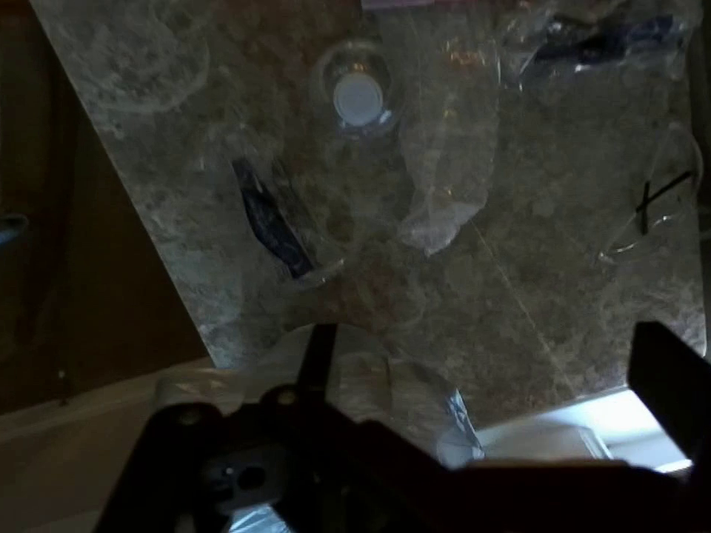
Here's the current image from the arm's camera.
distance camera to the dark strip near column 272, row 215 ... 49 centimeters
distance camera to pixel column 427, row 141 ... 48 centimeters
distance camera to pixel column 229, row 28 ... 47 centimeters
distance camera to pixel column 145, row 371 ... 126 centimeters
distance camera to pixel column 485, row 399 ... 63 centimeters
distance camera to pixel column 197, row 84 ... 49 centimeters
